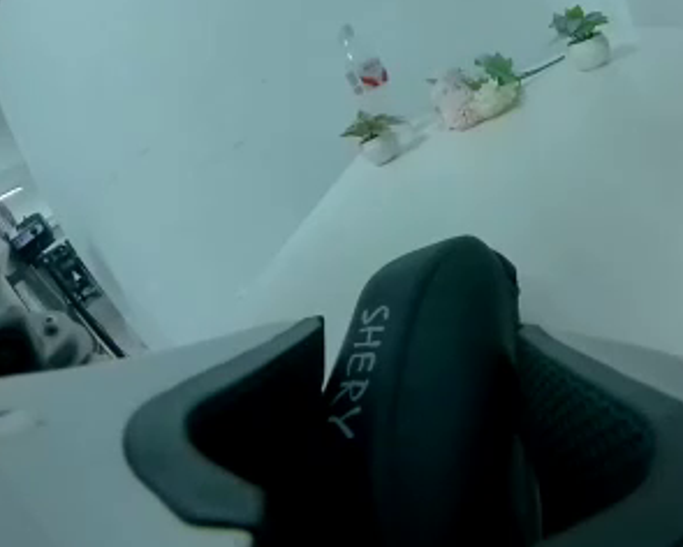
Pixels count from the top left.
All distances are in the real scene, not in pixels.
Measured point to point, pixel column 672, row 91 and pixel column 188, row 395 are 37.3 centimetres apart.
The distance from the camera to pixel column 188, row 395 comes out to 8.2 centimetres.
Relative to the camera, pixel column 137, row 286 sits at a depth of 152.4 centimetres.
